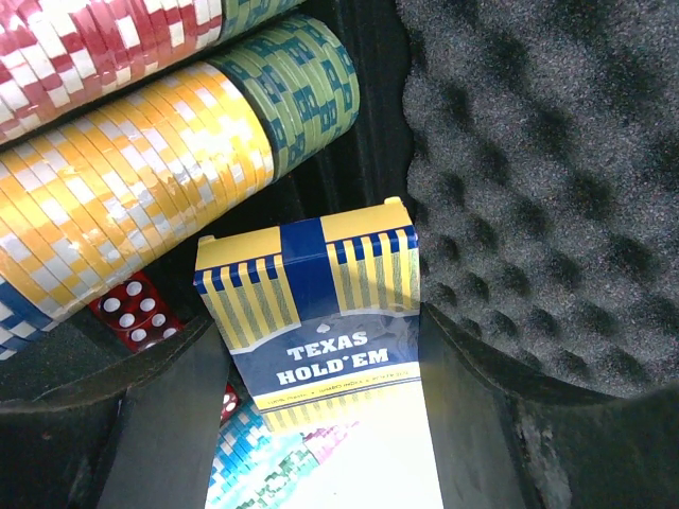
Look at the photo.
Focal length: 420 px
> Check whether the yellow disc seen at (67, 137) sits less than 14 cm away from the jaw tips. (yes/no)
yes
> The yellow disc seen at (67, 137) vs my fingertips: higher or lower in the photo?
higher
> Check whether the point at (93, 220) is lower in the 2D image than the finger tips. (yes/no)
no
